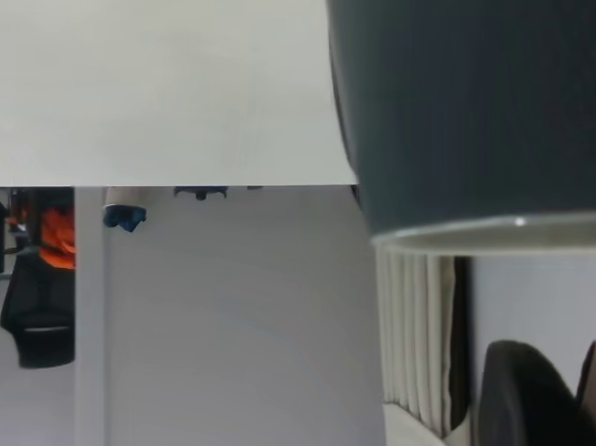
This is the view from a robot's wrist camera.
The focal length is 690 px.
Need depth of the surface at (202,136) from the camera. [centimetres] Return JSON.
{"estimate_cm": 48.4}
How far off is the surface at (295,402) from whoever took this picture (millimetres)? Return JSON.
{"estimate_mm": 1482}
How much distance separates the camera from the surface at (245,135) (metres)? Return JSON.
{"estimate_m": 0.482}
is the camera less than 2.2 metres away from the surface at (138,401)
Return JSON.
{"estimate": true}
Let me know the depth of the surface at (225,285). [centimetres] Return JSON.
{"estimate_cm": 151.0}
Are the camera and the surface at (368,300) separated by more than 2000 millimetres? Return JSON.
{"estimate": false}
